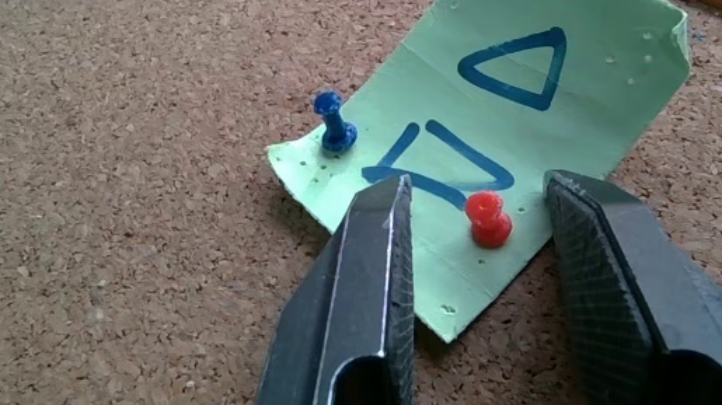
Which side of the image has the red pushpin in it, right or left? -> Right
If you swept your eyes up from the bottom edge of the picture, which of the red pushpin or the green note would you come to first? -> The red pushpin
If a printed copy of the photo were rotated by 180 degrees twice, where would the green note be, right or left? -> Right
